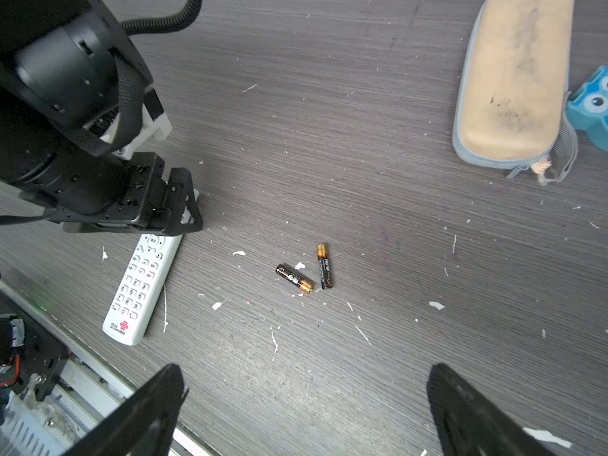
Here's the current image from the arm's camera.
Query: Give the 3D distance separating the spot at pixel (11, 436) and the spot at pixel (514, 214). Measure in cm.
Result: 62.4cm
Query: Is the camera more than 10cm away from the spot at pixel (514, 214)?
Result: Yes
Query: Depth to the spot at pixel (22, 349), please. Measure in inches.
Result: 13.2in
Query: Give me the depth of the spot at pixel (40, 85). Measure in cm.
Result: 14.2cm
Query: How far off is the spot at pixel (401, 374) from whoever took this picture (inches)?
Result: 9.0in
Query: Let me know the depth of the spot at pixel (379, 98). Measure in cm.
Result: 29.9cm
